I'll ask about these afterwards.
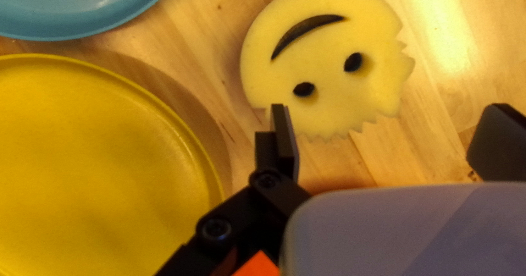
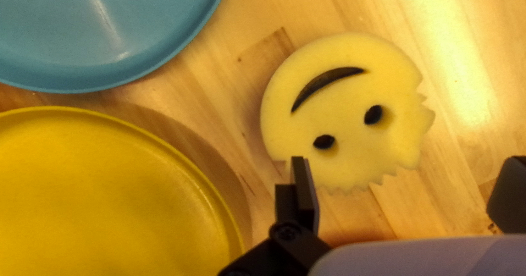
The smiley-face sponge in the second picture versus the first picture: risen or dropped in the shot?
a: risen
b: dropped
b: dropped

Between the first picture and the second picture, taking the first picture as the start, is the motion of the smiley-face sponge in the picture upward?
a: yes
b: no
b: no

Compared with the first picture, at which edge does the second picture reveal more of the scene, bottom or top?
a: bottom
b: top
b: top

